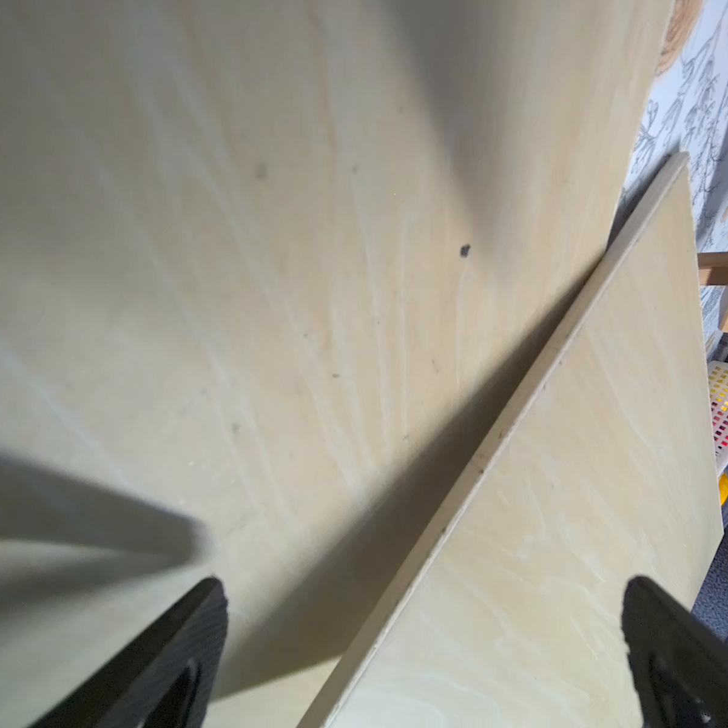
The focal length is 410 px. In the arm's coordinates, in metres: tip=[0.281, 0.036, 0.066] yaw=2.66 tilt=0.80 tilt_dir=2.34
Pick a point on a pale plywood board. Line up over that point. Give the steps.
Pale plywood board: pixel (582, 498)
Going straight down, the gripper lands at: (326, 485)
Gap right in the picture ≈ 0.103 m
Gap up in the picture ≈ -0.072 m
Picture right, in the arm's axes = (cos(yaw), sin(yaw)) = (cos(2.66), sin(2.66)) = (-0.886, 0.463)
Picture up, in the arm's axes = (-sin(yaw), cos(yaw)) = (-0.463, -0.886)
Move = gap right × picture right + gap up × picture up = 0.103 × (-0.886, 0.463) + (-0.072) × (-0.463, -0.886) = (-0.058, 0.111) m
Goal = tip + move = (0.281, 0.036) + (-0.058, 0.111) = (0.223, 0.147) m
Distance to move = √((-0.058)² + 0.111²) = 0.125 m
Already lined up (within 0.02 m)? 0.125 ≥ 0.02, so no
